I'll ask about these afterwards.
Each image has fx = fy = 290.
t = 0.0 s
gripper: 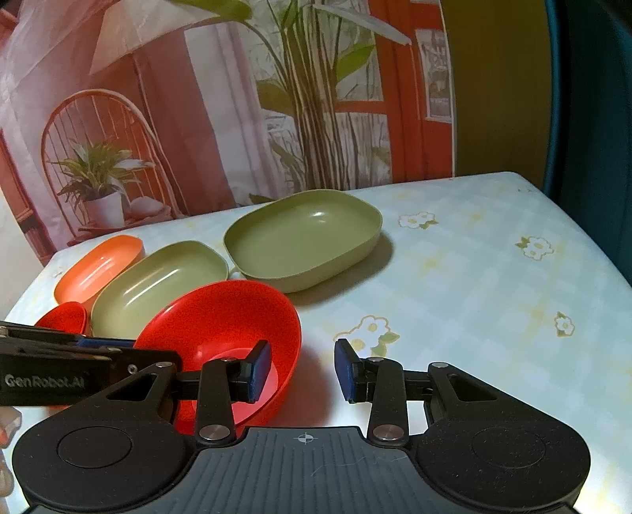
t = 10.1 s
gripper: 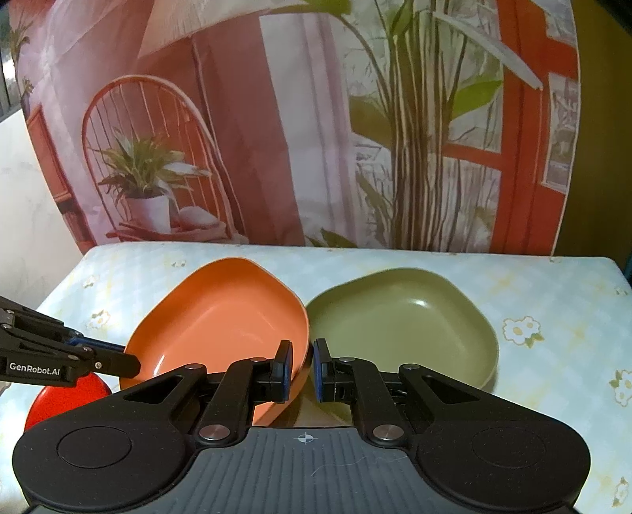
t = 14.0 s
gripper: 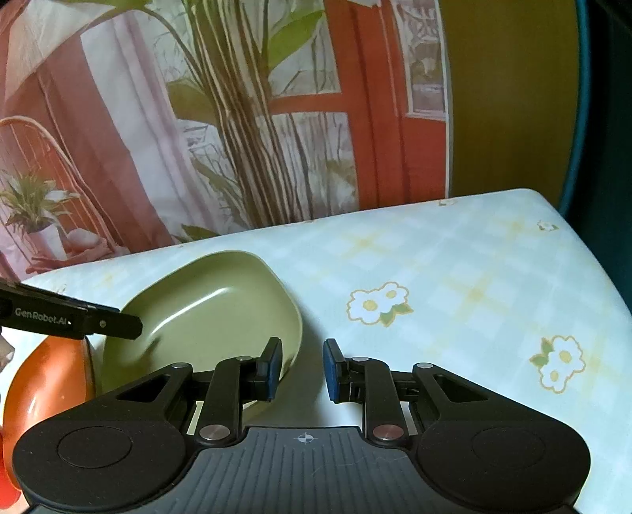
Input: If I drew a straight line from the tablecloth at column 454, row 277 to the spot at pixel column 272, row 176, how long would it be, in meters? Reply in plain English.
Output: Going straight from the tablecloth at column 454, row 277 to the spot at pixel column 272, row 176 covers 0.231 metres.
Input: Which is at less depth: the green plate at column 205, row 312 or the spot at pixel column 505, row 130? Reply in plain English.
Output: In the comparison between the green plate at column 205, row 312 and the spot at pixel column 505, row 130, the closer to the camera is the green plate at column 205, row 312.
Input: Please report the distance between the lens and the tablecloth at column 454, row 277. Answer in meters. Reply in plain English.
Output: The distance from the camera to the tablecloth at column 454, row 277 is 0.205 metres.
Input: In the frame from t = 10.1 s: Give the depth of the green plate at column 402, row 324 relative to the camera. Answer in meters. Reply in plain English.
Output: The distance from the camera to the green plate at column 402, row 324 comes out to 0.248 metres.
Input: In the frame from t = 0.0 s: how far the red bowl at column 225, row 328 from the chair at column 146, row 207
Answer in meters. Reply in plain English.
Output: As the crow flies, the red bowl at column 225, row 328 to the chair at column 146, row 207 is 0.497 metres.
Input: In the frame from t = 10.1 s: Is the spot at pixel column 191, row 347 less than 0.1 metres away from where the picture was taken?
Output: no
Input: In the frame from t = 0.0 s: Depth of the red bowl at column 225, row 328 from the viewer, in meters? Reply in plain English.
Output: The image puts the red bowl at column 225, row 328 at a depth of 0.190 metres.
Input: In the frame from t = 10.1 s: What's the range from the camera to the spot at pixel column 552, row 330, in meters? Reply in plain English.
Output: The spot at pixel column 552, row 330 lies at roughly 0.207 metres from the camera.
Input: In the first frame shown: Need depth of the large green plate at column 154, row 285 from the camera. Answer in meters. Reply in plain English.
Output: The estimated depth of the large green plate at column 154, row 285 from the camera is 0.301 metres.
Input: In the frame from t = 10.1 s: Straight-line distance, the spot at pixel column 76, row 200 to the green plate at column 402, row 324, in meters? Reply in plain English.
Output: The real-world distance between the spot at pixel column 76, row 200 and the green plate at column 402, row 324 is approximately 0.857 metres.
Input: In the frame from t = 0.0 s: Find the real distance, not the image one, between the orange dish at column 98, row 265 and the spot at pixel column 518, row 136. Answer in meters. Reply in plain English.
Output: The actual distance between the orange dish at column 98, row 265 and the spot at pixel column 518, row 136 is close to 0.747 metres.
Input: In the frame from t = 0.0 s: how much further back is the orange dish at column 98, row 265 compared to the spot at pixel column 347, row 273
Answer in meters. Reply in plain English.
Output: With the spot at pixel column 347, row 273 set to zero depth, the orange dish at column 98, row 265 sits at 0.108 metres.
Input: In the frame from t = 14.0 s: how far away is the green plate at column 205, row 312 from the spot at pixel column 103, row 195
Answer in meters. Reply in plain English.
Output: Measured point to point, the spot at pixel column 103, row 195 and the green plate at column 205, row 312 are 0.330 metres apart.
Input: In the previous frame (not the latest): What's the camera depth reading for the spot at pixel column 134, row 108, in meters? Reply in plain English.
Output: The z-distance from the camera to the spot at pixel column 134, row 108 is 0.395 metres.
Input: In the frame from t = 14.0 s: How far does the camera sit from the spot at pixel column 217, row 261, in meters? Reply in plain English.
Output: The image puts the spot at pixel column 217, row 261 at a depth of 0.211 metres.
